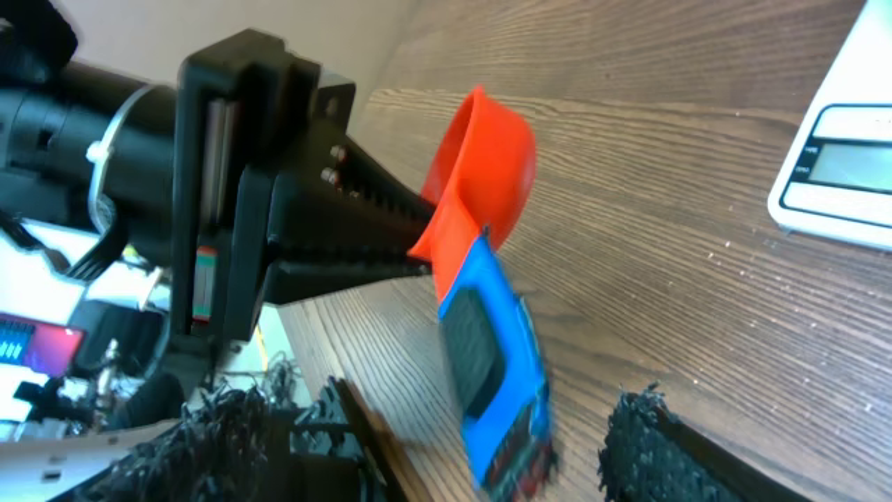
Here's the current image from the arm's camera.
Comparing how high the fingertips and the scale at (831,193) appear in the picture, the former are lower.
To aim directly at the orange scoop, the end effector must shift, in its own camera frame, up.
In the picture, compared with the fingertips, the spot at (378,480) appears lower.
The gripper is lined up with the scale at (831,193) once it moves 185 mm to the right and 6 mm up.
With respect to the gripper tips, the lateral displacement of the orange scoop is 11 mm to the right.
